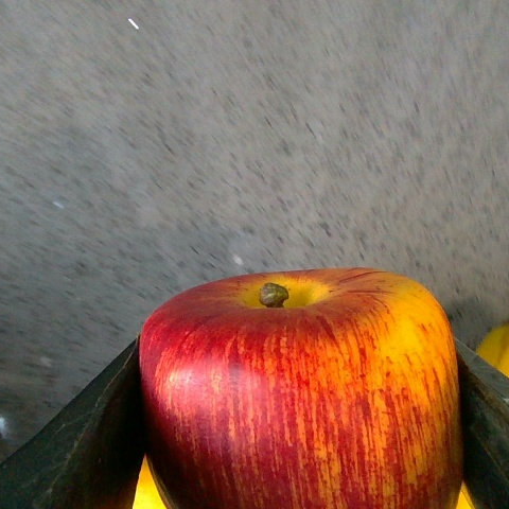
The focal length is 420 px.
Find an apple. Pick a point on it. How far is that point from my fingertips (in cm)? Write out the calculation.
Where the fingertips would meet: at (290, 349), depth: about 10.2 cm
Apple: at (300, 389), depth: about 6.4 cm
Forward = object depth - fingertip depth = 6.4 - 10.2 = -3.8 cm
Right of the fingertips: about -0.2 cm
Down from the fingertips: about -0.2 cm
Distance = sqrt(forward^2 + right^2 + down^2) = sqrt((-3.8)^2 + (-0.2)^2 + (-0.2)^2) = 3.8 cm
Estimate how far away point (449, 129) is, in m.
0.213
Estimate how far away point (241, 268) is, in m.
0.190
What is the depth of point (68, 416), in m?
0.070
